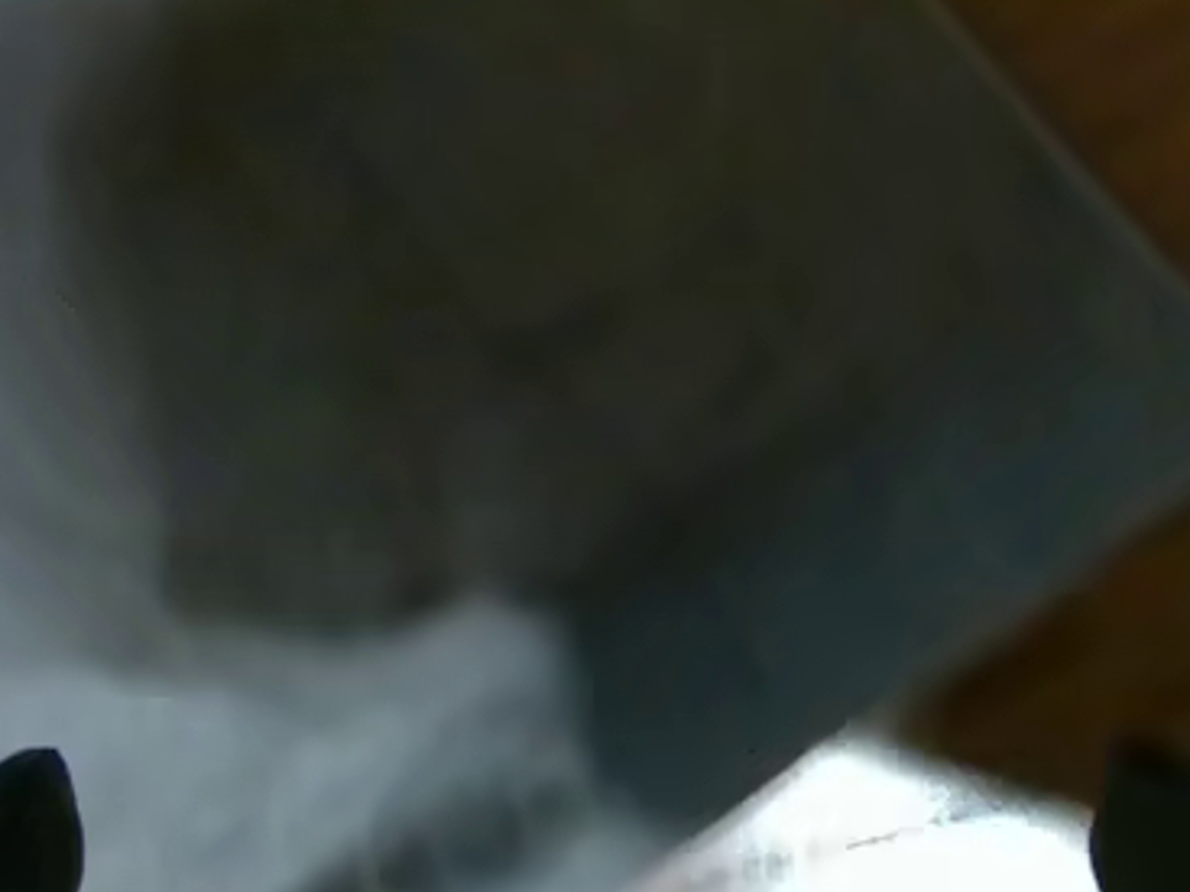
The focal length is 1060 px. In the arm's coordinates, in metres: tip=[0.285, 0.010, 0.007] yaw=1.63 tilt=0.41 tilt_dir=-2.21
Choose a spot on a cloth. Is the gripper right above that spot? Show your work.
Cloth: pixel (296, 355)
Spot straight below the gripper: (641, 730)
Gap right in the image ≈ -0.042 m
Gap up in the image ≈ 0.040 m
Image right, in the arm's axes = (cos(yaw), sin(yaw)) = (cos(1.63), sin(1.63)) = (-0.059, 0.998)
Image up, in the arm's axes = (-sin(yaw), cos(yaw)) = (-0.998, -0.059)
Move = gap right * image right + gap up * image up = -0.042 * (-0.059, 0.998) + 0.040 * (-0.998, -0.059) = (-0.037, -0.044) m
New position = tip + move = (0.285, 0.010) + (-0.037, -0.044) = (0.248, -0.034) m
Distance to move = sqrt((-0.037)^2 + (-0.044)^2) = 0.057 m
Lined up (within 0.02 m)? 0.057 >= 0.02, so no
